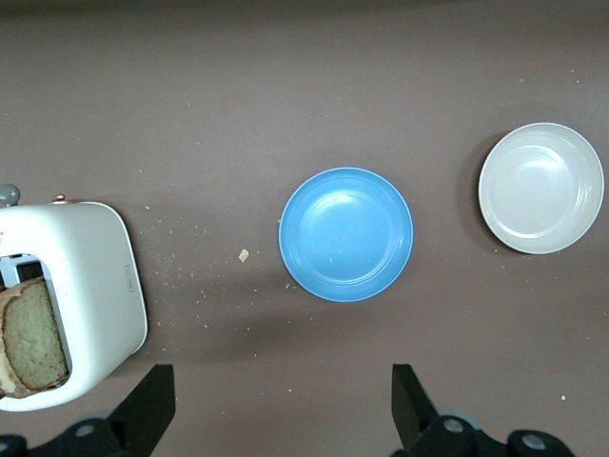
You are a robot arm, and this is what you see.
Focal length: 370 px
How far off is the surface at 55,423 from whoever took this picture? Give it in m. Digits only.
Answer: 0.554
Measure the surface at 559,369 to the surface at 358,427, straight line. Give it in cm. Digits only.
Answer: 34.6
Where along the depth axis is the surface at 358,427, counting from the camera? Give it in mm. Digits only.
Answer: 590
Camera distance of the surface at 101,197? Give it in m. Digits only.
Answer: 0.536
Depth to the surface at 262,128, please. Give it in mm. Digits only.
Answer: 543
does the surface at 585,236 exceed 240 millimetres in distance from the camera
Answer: Yes
